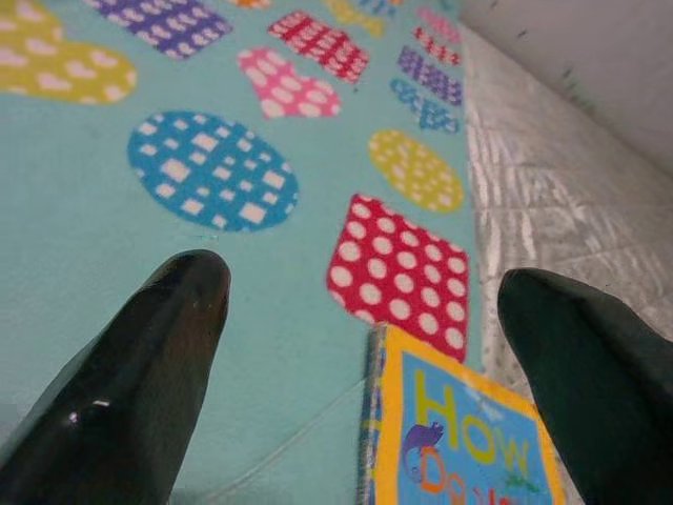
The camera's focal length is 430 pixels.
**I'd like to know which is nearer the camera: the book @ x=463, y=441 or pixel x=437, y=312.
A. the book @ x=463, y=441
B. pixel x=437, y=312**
A

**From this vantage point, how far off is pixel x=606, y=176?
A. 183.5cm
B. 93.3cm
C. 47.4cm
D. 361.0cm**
B

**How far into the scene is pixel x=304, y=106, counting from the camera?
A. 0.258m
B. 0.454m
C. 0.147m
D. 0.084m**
B

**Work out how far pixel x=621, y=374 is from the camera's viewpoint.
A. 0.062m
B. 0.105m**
A

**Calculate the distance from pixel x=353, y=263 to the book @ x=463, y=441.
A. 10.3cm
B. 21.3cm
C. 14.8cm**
C

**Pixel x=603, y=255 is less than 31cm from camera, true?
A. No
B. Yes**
A

